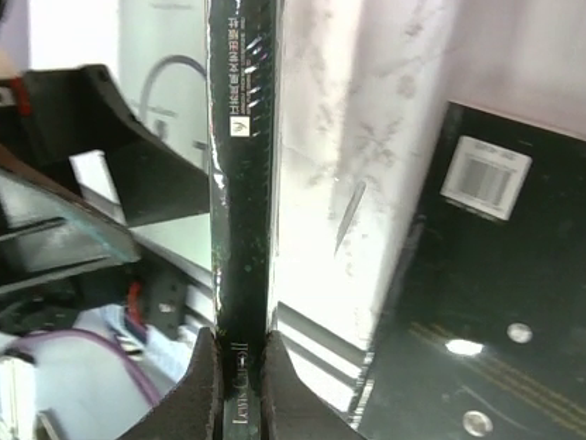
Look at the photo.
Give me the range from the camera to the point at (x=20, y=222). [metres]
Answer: 0.234
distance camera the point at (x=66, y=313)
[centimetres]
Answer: 46.7
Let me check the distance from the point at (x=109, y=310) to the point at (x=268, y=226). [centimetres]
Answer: 53.3
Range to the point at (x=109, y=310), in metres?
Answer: 0.598
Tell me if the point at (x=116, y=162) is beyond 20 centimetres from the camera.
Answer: yes
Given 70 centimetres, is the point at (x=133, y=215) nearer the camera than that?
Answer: yes
